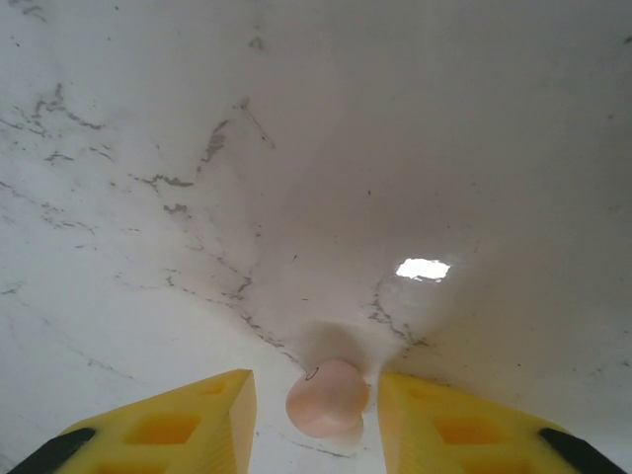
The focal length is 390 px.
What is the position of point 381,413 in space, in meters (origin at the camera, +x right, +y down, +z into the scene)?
(0.016, 0.041, 0.092)

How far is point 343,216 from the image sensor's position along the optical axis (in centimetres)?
7.1

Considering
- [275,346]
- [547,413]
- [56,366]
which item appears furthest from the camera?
[56,366]

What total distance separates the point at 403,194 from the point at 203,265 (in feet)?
0.172

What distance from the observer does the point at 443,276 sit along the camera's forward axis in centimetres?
7.0

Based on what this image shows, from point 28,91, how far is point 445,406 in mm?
109

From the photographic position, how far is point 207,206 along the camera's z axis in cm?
8.3

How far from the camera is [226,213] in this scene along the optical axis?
0.082 m

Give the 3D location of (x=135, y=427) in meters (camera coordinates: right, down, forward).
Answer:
(-0.031, 0.032, 0.067)

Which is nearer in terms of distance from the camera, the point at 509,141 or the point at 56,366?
the point at 509,141

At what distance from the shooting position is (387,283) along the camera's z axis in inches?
2.97

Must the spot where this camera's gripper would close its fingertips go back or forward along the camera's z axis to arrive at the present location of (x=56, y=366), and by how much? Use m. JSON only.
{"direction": "forward", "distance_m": 0.074}

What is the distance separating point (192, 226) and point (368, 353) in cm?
4.9

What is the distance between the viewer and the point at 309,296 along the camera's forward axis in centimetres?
8.5

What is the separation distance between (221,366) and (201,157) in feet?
0.219

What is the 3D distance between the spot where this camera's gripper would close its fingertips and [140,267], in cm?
5.6

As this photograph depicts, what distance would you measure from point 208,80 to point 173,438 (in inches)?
2.58

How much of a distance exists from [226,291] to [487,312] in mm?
59

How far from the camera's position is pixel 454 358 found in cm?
7.9

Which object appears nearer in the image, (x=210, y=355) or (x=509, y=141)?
(x=509, y=141)

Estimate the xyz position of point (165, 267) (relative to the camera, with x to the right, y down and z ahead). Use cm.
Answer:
(-3.9, 0.7, 9.9)

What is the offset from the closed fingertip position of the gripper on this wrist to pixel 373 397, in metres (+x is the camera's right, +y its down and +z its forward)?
(0.014, 0.003, 0.002)

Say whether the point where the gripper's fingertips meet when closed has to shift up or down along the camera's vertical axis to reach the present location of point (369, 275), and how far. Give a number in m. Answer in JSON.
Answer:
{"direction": "up", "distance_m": 0.029}

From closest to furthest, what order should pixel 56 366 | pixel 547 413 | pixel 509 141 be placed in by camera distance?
pixel 509 141 < pixel 547 413 < pixel 56 366

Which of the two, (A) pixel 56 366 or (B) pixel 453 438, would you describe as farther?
(A) pixel 56 366

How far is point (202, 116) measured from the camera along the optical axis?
7.1 cm

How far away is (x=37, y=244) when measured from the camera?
118 mm
